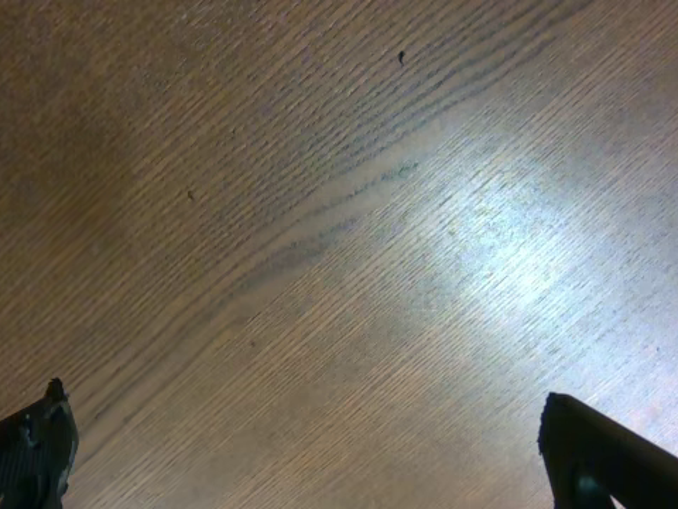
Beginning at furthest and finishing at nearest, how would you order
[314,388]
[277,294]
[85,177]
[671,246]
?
[671,246] → [314,388] → [277,294] → [85,177]

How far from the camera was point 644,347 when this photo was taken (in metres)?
0.277

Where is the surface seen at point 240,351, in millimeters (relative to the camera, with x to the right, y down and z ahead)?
(-42, 42, 194)

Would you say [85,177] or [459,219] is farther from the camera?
[459,219]

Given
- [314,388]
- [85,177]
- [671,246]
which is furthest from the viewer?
[671,246]

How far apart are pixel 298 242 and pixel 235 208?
30mm

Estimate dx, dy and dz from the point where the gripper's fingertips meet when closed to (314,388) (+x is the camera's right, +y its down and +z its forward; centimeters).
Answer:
(-0.3, 2.7, 11.8)

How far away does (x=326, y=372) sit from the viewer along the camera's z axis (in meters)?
0.212

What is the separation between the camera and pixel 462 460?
0.260 meters

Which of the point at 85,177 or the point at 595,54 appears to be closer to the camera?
the point at 85,177

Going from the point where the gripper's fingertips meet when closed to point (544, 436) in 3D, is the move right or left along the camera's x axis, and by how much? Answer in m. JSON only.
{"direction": "right", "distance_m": 0.051}

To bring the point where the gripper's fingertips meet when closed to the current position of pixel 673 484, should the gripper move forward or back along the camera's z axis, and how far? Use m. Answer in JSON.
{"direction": "back", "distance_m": 0.028}

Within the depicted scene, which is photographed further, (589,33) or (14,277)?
(589,33)

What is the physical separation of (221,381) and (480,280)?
12.9 centimetres

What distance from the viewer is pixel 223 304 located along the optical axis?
0.185 m

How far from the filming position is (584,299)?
24.9 centimetres

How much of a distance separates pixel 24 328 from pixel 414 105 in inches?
6.83

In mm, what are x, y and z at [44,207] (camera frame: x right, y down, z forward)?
(-104, -17, 152)

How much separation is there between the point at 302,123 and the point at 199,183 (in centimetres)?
4.5

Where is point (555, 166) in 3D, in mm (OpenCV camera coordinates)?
(97, -40, 216)

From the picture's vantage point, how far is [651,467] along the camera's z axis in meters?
0.070

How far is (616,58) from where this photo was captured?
208 mm

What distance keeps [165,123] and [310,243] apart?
0.072 m

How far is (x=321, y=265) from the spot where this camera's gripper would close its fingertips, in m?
0.104

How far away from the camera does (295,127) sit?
17.2 centimetres

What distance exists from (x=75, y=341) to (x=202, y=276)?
0.055 m

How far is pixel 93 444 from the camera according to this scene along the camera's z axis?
186mm
